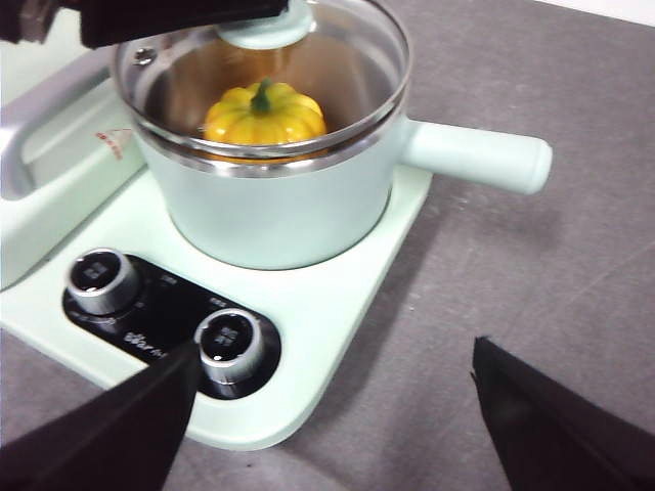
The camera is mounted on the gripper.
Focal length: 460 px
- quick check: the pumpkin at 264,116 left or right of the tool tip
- Left
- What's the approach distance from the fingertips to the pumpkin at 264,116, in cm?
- Around 19.4 cm
